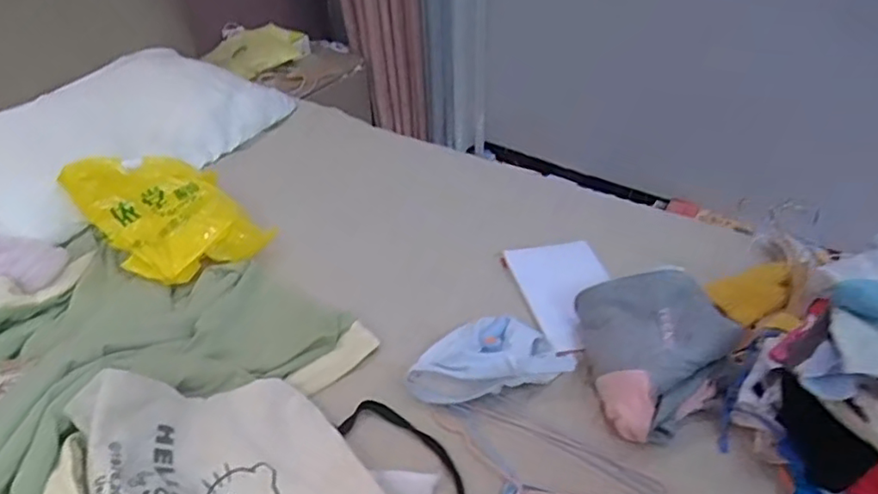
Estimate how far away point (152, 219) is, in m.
0.860
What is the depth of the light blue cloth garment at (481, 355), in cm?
75.9
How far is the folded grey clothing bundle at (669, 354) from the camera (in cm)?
73.7
